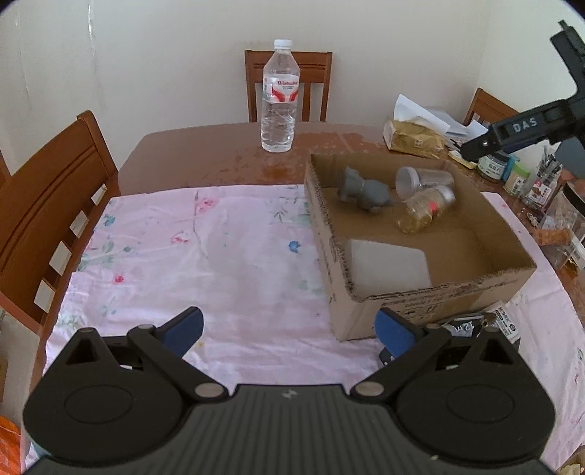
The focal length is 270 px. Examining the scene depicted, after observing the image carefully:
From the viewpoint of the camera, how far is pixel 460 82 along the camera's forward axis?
1135mm

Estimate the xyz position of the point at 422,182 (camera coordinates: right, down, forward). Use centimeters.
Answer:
(20.0, -9.5, 36.6)

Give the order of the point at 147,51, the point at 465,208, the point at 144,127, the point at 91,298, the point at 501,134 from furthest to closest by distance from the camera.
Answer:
1. the point at 144,127
2. the point at 147,51
3. the point at 465,208
4. the point at 91,298
5. the point at 501,134

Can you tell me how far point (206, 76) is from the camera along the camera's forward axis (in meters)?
1.020

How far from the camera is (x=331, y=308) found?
0.832 ft

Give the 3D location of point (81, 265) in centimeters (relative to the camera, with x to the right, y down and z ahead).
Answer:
(-27.8, 2.6, 28.6)

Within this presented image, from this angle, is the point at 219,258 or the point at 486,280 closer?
the point at 486,280

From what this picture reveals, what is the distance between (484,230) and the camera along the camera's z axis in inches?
12.59

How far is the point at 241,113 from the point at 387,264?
118.2 centimetres

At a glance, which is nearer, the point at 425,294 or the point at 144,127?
the point at 425,294

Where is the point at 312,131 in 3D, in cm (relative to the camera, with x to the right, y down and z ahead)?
(5.3, -26.8, 59.7)

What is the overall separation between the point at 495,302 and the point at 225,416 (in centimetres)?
33.3

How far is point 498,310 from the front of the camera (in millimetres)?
243

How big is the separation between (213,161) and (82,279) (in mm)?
314

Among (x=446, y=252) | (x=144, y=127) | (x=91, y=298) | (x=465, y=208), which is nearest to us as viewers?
(x=91, y=298)

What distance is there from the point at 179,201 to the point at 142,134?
3.535ft

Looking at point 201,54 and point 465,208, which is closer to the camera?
point 465,208

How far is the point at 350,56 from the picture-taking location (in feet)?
3.407

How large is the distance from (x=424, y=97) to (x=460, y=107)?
293 millimetres

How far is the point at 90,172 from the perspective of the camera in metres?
0.413

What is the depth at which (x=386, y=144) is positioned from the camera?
57.3cm

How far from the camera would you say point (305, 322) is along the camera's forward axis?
0.860 ft

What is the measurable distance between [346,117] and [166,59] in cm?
92.8
